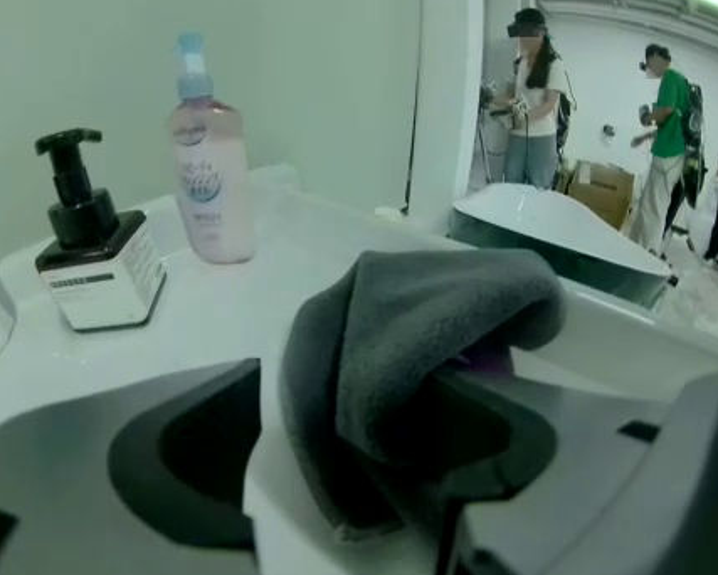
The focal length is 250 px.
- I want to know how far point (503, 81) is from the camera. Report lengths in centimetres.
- about 122.6 cm
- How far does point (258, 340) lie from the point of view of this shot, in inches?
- about 6.4 in
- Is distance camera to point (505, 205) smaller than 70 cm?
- no
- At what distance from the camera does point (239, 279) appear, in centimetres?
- about 20.2 cm
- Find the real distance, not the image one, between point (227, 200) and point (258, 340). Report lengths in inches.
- about 4.4 in
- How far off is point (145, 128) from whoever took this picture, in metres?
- about 0.265 m
